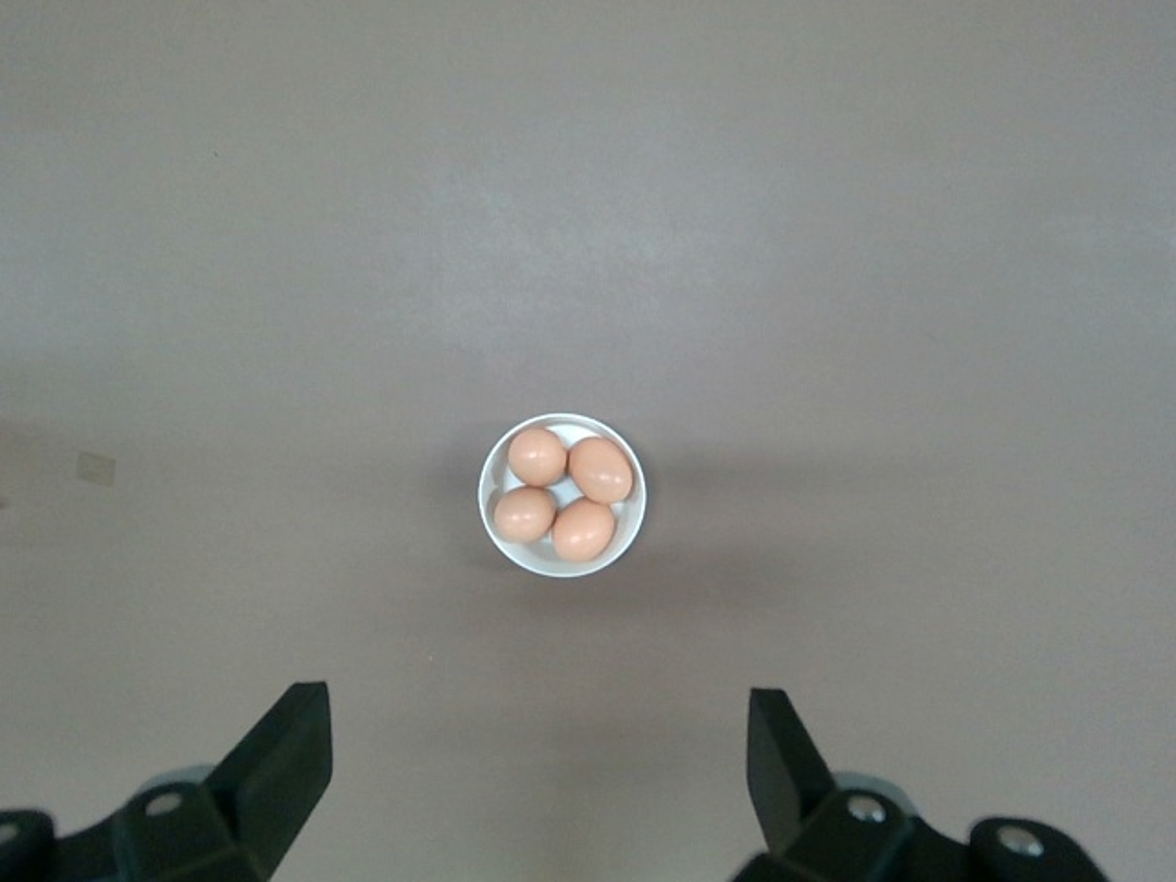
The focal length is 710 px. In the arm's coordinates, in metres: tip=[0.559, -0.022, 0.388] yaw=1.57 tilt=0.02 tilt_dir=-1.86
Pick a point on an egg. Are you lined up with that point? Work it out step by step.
Egg: pixel (601, 473)
Spot straight below the gripper: (582, 474)
Offset right in the image ~ 0.014 m
Offset up in the image ~ 0.001 m
Image right, in the arm's axes = (cos(yaw), sin(yaw)) = (cos(1.57), sin(1.57)) = (0.001, 1.000)
Image up, in the arm's axes = (-sin(yaw), cos(yaw)) = (-1.000, 0.001)
Move = offset right * image right + offset up * image up = 0.014 * (0.001, 1.000) + 0.001 * (-1.000, 0.001) = (-0.001, 0.014) m
Target = tip + move = (0.559, -0.022) + (-0.001, 0.014) = (0.558, -0.008) m
Length of the move = sqrt((-0.001)**2 + 0.014**2) = 0.014 m
Lined up (within 0.02 m)? 0.014 < 0.02, so yes
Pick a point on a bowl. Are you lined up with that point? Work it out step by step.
Bowl: pixel (537, 555)
Spot straight below the gripper: (582, 474)
Offset right in the image ~ -0.034 m
Offset up in the image ~ -0.062 m
Image right, in the arm's axes = (cos(yaw), sin(yaw)) = (cos(1.57), sin(1.57)) = (0.001, 1.000)
Image up, in the arm's axes = (-sin(yaw), cos(yaw)) = (-1.000, 0.001)
Move = offset right * image right + offset up * image up = -0.034 * (0.001, 1.000) + (-0.062) * (-1.000, 0.001) = (0.062, -0.034) m
Target = tip + move = (0.559, -0.022) + (0.062, -0.034) = (0.621, -0.056) m
Length of the move = sqrt(0.062**2 + (-0.034)**2) = 0.071 m
Lined up (within 0.02 m)? 0.071 >= 0.02, so no
